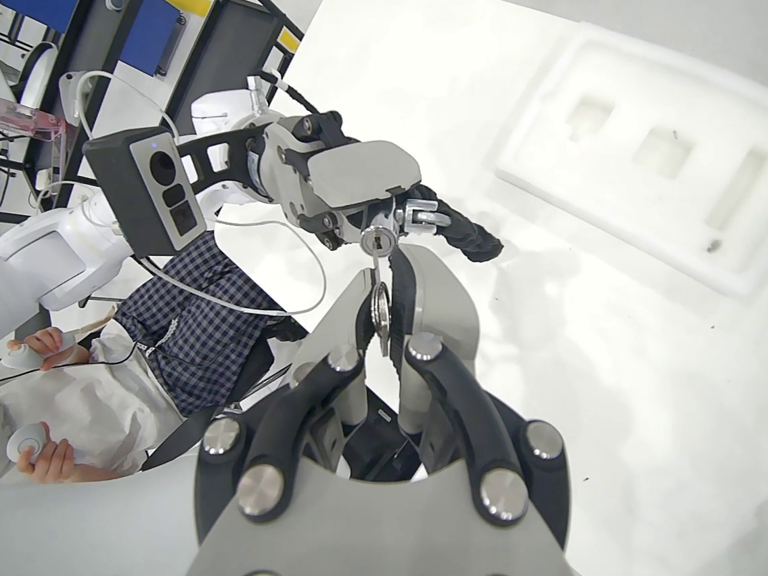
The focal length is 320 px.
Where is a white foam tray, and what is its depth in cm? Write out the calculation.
Pixel: (667, 151)
Edges: (625, 240), (715, 67)
Size in the image = √((715 - 625)² + (240 - 67)²) = 195 px
True size ≈ 21.5 cm
Distance = focal length × true size / size in the image = 320 × 21.5 / 195 = 35.3 cm
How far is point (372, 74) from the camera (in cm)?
54.0
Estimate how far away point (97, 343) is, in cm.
79.3
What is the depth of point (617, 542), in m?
0.371
